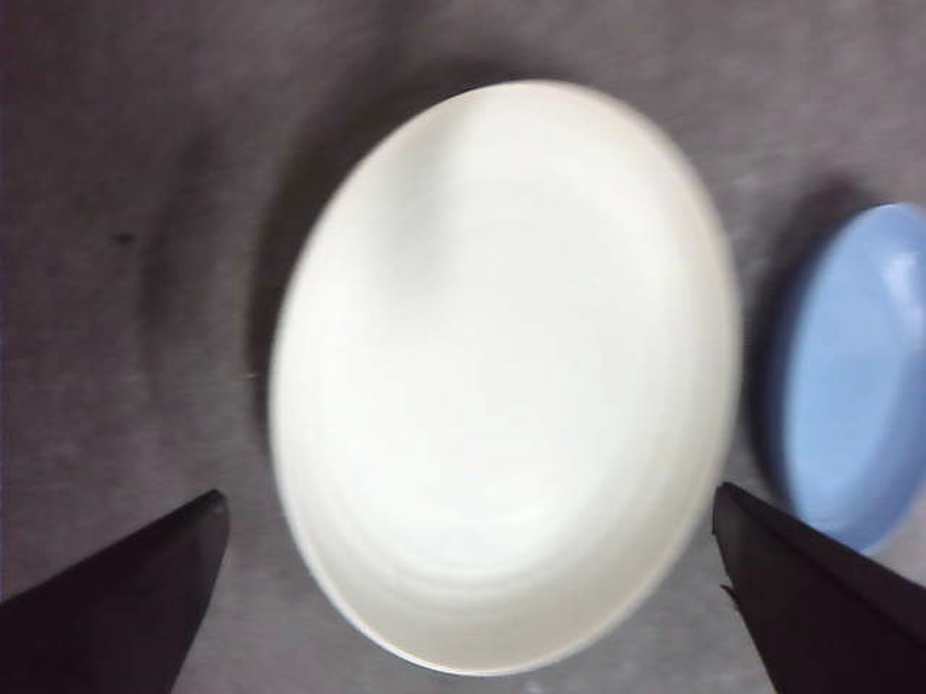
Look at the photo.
Q: Determine whether the blue plate near (855, 376) is within 20 in of the end-effector fingertips.
A: yep
Q: gripper axis vs the white plate near (498, 376): inside 0.48 in?
A: nope
Q: Project the fingertip-to-white plate near (498, 376) vector onto the approach axis: how long is it? Reply in plain English.
A: Looks like 4.7 in.
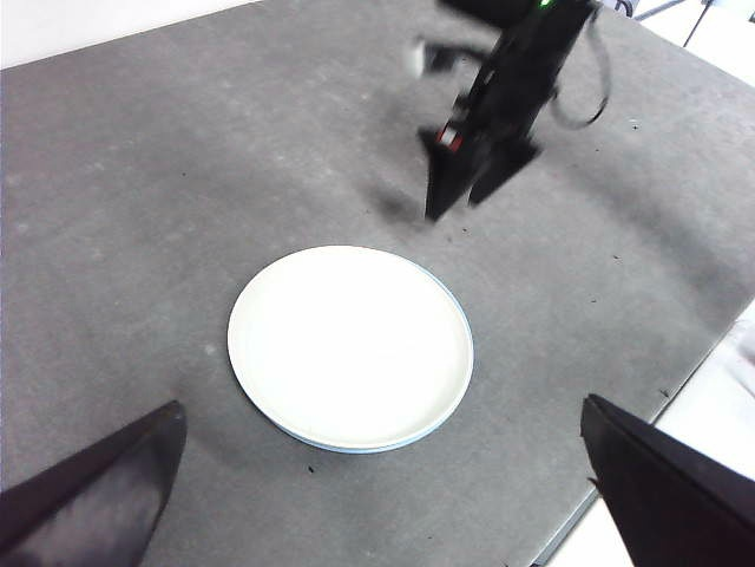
Q: Determine whether the blue plate near (463, 325) is within 20 in of the end-effector fingertips.
A: yep
Q: Project the fingertip-to-white plate near (350, 345) vector onto the approach axis: how long is it? Reply in plain English.
A: Looks like 12.7 in.
